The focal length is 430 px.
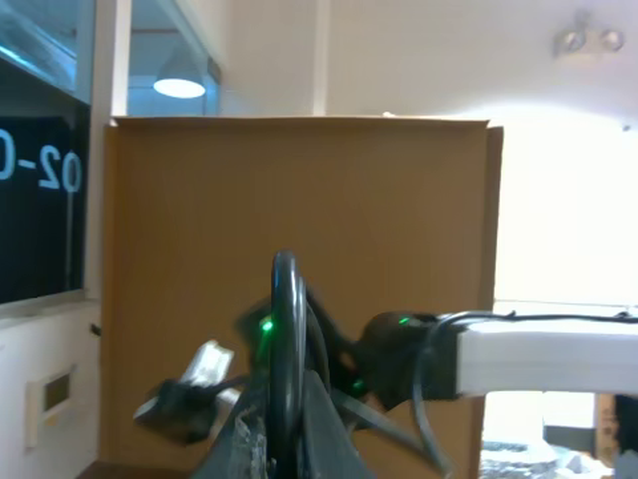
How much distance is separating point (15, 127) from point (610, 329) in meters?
0.923

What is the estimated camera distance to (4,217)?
0.735m

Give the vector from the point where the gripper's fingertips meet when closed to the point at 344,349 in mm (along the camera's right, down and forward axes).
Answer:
(27, 56, 260)

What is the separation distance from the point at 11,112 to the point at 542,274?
250.9cm

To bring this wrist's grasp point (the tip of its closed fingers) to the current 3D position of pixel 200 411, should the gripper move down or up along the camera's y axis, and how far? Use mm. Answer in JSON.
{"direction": "down", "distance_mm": 78}

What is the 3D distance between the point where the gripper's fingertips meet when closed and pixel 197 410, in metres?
0.208

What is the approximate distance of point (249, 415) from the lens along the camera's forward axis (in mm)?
71

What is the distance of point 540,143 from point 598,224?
0.545 meters

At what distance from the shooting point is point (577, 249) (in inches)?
96.16

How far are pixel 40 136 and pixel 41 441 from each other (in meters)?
0.586

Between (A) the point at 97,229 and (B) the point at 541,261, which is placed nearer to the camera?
(A) the point at 97,229

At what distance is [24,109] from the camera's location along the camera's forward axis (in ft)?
2.535

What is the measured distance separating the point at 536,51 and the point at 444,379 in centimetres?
264.8

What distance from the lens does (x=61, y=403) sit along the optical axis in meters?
0.823

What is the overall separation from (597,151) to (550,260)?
651 mm

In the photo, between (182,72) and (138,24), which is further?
(182,72)

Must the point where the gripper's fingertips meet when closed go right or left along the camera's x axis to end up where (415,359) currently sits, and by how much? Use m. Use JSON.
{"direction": "right", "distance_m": 0.080}

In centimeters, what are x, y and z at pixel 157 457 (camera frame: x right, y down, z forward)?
(-37.4, 50.3, 97.0)

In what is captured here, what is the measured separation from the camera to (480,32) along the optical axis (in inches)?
95.88

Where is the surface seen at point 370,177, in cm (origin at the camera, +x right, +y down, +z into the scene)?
(10.5, -12.9, 91.0)

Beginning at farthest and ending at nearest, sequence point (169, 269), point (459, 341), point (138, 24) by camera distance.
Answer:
1. point (138, 24)
2. point (169, 269)
3. point (459, 341)

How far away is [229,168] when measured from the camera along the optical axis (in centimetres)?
94.1

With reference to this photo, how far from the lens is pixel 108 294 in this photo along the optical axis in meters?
0.975

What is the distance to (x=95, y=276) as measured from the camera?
3.220 ft

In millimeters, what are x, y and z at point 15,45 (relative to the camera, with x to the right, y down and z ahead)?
(-549, -350, 741)

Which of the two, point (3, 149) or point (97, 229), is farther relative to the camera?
point (97, 229)

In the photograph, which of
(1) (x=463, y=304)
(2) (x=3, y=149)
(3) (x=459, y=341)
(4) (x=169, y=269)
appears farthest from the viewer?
(4) (x=169, y=269)
